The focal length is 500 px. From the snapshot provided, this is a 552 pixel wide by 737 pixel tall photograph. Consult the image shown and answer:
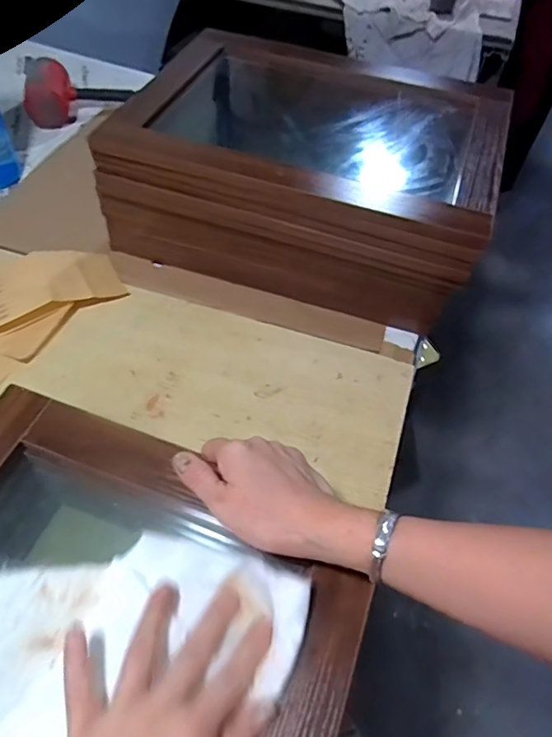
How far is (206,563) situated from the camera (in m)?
0.358

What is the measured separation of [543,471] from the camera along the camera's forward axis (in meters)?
1.644

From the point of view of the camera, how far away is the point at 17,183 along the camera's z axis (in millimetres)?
842

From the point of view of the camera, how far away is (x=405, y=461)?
5.311 feet

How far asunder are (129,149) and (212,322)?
225mm

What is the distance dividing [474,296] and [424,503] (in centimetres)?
77.5

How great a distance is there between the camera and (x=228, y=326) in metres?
0.646

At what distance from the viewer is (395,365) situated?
62.3 cm

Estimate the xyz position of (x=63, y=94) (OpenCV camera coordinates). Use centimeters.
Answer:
(-39.3, -50.7, 93.1)

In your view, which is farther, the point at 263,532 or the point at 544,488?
the point at 544,488

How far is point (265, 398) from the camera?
59.0 cm

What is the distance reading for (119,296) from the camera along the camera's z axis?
0.679 metres

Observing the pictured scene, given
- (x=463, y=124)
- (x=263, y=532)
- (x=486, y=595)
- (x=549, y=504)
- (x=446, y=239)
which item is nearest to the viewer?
(x=486, y=595)

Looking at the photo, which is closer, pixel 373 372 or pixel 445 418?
pixel 373 372

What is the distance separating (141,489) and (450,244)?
39.0 cm

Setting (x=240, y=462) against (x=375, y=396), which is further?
(x=375, y=396)

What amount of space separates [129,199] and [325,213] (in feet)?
0.872

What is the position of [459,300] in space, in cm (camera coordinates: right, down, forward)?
(66.0, -24.5, 181.3)

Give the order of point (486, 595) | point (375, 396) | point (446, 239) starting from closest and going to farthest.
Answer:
point (486, 595)
point (446, 239)
point (375, 396)

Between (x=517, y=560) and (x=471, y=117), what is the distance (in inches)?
23.50

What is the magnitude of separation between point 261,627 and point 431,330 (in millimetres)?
1573

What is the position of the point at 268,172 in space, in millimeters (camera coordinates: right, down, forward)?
(-9, -219, 564)

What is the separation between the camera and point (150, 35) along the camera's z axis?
4.939 ft
